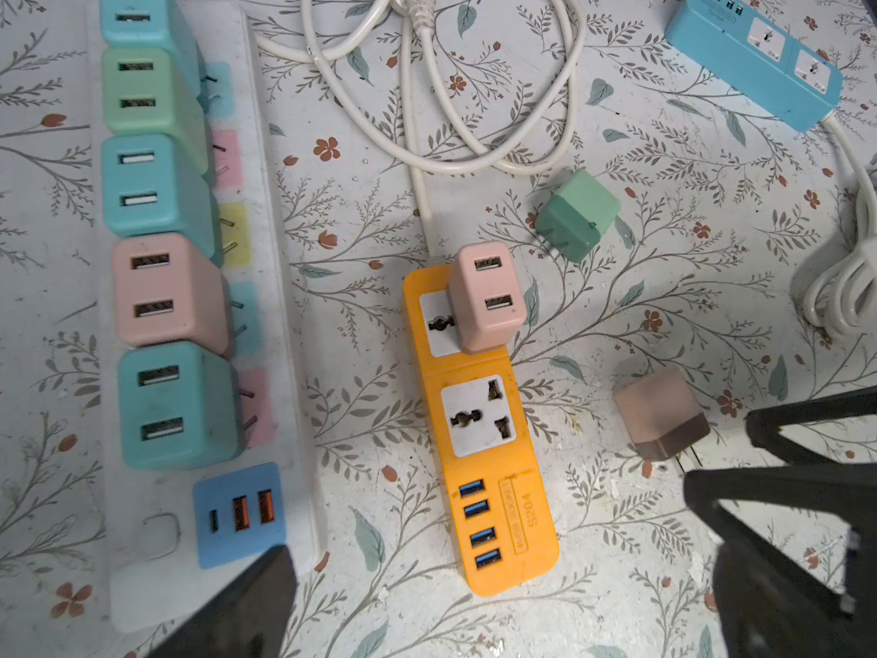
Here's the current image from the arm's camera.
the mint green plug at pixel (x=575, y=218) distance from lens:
27.3 centimeters.
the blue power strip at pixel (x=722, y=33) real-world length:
15.8 centimeters.
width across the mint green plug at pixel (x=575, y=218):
5.1 centimeters.
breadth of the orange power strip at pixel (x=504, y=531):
4.9 centimeters.
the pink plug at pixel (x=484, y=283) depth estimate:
19.1 centimeters.
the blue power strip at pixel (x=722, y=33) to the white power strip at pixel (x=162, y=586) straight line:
50.2 centimeters.
